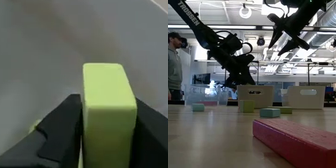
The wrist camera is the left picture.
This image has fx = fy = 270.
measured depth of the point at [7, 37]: 19.4cm
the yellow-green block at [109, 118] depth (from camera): 8.1cm
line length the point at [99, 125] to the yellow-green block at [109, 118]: 0.4cm
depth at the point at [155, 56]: 18.2cm
